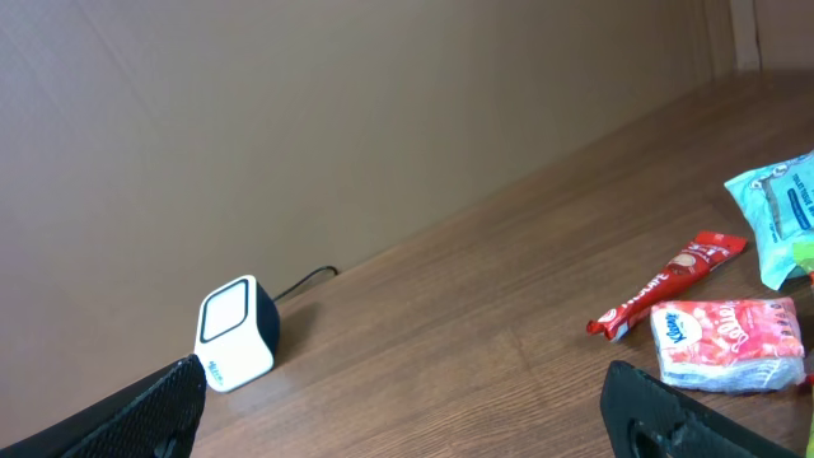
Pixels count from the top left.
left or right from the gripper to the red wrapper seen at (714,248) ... right
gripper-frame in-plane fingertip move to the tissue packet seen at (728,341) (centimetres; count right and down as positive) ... (+18.9, +8.9)
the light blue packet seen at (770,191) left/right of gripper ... right
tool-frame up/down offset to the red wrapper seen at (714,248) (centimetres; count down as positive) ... +8.2
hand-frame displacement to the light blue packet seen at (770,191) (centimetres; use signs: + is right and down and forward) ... (+29.1, +3.8, +23.9)
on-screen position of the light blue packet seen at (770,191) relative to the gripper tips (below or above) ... above
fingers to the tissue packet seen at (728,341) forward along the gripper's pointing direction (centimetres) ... 11.9
